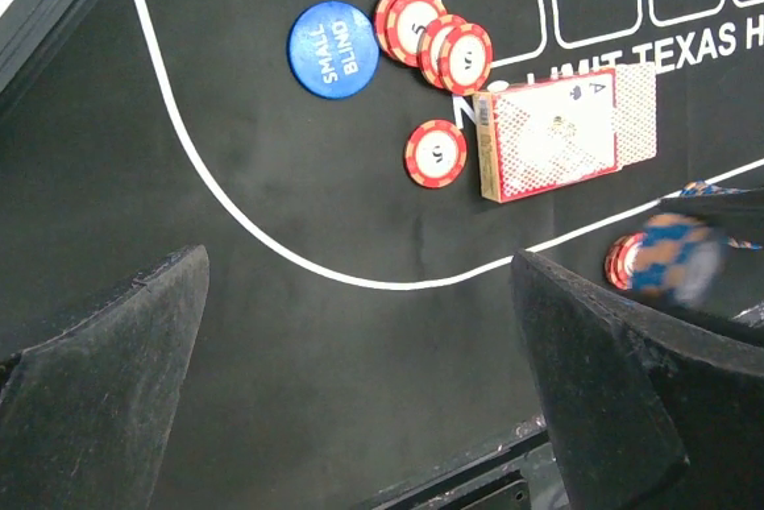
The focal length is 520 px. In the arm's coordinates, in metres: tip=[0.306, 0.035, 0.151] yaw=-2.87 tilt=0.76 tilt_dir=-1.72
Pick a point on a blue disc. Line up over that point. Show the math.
Blue disc: pixel (335, 49)
Where the gripper would land: (267, 186)
Offset right in the picture ~ 0.036 m
Offset up in the picture ~ 0.071 m
Picture right, in the arm's axes = (cos(yaw), sin(yaw)) = (cos(-2.87), sin(-2.87)) = (-0.963, -0.268)
Picture up, in the arm's axes = (-sin(yaw), cos(yaw)) = (0.268, -0.963)
Move = offset right * picture right + offset up * picture up = 0.036 * (-0.963, -0.268) + 0.071 * (0.268, -0.963) = (-0.016, -0.078) m
Goal = tip + move = (0.306, 0.035) + (-0.016, -0.078) = (0.290, -0.043) m
Length of the move = sqrt((-0.016)**2 + (-0.078)**2) = 0.080 m
Lined up already (within 0.02 m)? 0.080 >= 0.02, so no
